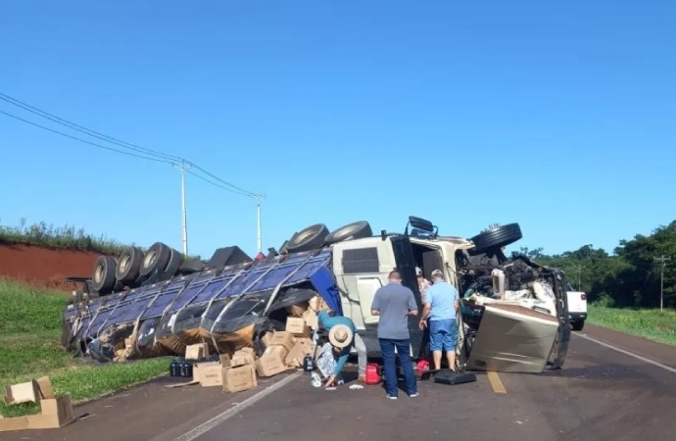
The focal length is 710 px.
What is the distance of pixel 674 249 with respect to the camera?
241 feet

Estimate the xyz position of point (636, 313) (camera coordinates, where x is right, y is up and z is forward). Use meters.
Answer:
(24.92, -7.73, 59.47)

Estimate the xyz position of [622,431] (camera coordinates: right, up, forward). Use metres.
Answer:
(3.09, -2.29, 7.74)

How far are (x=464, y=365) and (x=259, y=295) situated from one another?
15.6 ft

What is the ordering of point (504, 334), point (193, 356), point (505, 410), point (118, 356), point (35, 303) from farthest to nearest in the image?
1. point (35, 303)
2. point (118, 356)
3. point (193, 356)
4. point (504, 334)
5. point (505, 410)

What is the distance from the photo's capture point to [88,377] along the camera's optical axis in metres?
12.5

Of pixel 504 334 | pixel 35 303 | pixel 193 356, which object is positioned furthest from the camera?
pixel 35 303

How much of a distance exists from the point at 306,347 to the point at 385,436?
248 inches

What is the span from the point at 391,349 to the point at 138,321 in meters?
8.89

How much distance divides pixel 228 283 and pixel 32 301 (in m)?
16.1

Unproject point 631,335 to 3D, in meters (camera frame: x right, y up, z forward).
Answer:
(10.36, -4.06, 25.12)

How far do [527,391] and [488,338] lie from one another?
158cm

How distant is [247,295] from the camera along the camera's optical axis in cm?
1502

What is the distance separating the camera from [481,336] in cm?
1170

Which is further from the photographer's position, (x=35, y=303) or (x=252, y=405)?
(x=35, y=303)

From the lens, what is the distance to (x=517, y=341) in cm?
1166

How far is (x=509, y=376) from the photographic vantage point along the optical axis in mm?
11664

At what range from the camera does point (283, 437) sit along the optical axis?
7465 mm

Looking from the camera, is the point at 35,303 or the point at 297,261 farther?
the point at 35,303

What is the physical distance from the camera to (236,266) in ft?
58.1

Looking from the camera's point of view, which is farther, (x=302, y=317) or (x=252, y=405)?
(x=302, y=317)

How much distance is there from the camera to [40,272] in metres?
34.7

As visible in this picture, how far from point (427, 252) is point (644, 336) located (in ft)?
49.5
